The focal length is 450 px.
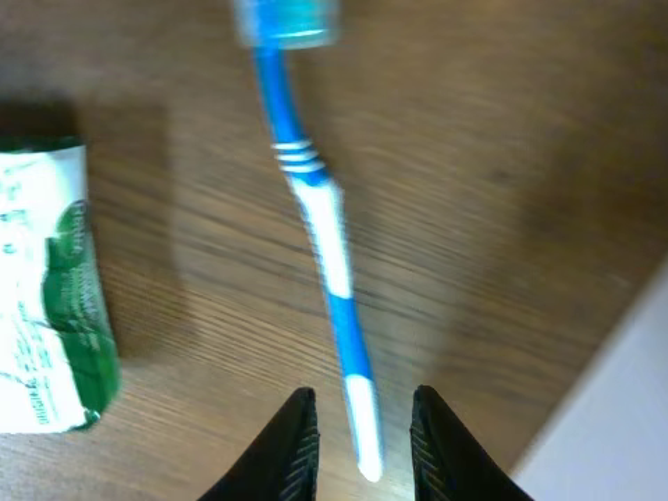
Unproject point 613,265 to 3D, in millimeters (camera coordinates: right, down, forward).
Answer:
(97, 5, 148)

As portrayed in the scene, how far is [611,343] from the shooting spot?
158mm

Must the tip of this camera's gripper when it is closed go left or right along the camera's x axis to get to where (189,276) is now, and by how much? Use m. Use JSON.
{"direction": "left", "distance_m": 0.055}

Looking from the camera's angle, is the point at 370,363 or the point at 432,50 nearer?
the point at 432,50

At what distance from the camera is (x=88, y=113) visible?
143 mm

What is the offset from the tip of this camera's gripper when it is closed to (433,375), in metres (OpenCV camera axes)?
(0.031, 0.013, 0.072)

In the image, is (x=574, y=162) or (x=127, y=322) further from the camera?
(x=127, y=322)

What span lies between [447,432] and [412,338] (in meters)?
0.091

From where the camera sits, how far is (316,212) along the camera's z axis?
136 mm

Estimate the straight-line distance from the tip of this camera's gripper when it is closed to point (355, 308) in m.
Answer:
0.058

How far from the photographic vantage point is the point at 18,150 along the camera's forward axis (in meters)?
0.120

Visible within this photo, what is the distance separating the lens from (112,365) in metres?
0.155

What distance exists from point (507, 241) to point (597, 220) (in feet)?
0.101

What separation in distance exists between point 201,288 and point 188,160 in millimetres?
44

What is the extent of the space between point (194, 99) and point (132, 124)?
2.1 cm

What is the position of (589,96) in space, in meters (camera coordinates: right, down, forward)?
(0.078, -0.047, 0.131)

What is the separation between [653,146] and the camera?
0.443 ft

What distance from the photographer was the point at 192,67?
0.447 feet

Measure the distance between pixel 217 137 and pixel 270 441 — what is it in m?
0.100

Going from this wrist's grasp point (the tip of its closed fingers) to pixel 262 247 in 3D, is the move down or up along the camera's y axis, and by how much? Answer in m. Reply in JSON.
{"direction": "up", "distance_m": 0.035}

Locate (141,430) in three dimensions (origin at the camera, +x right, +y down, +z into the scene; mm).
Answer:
(-75, 71, 182)

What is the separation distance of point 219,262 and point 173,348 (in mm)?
39

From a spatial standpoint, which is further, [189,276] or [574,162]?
[189,276]

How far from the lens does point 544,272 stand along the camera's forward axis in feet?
0.494

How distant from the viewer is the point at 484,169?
14.1 centimetres
